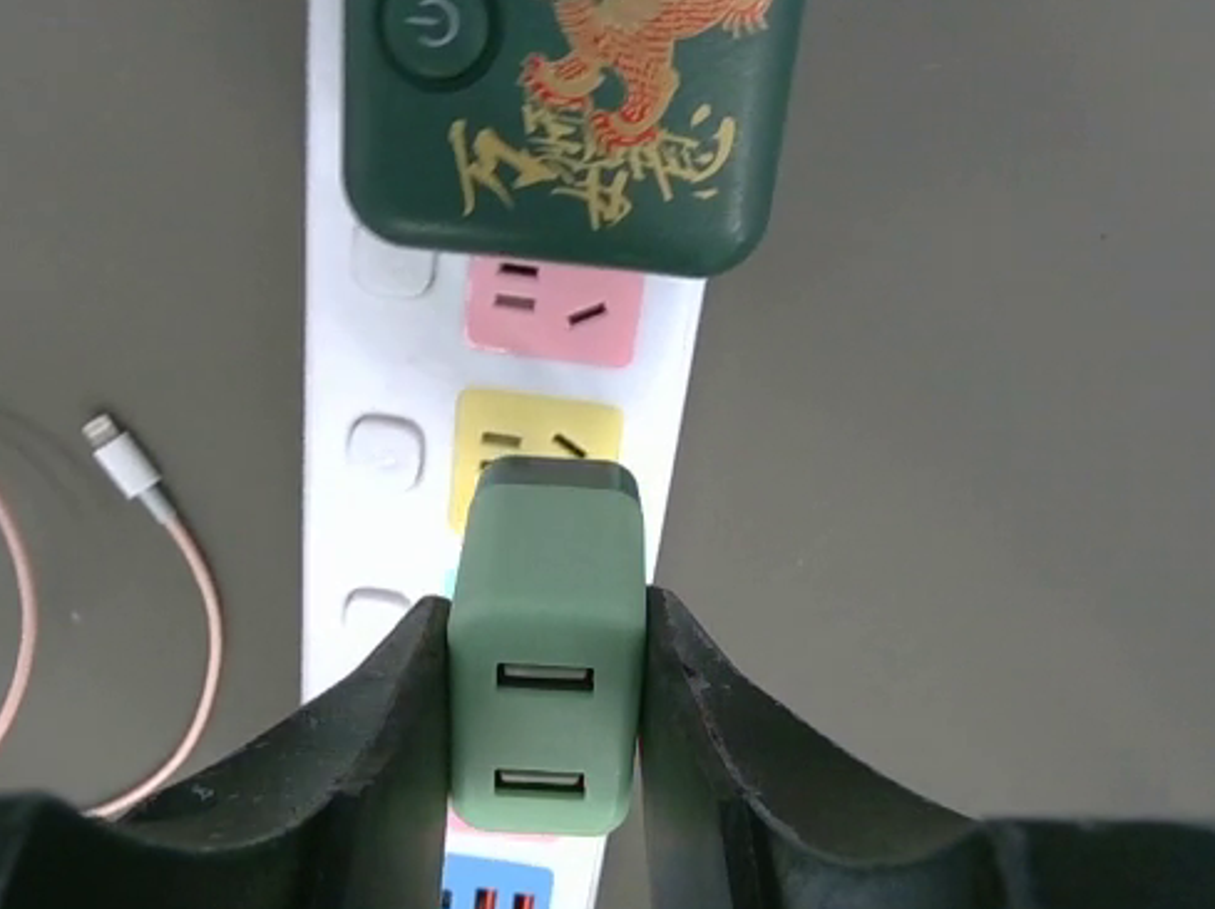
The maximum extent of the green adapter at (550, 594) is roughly 5.5 cm.
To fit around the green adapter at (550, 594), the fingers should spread 2.4 cm.
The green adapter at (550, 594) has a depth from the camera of 12.1 cm.
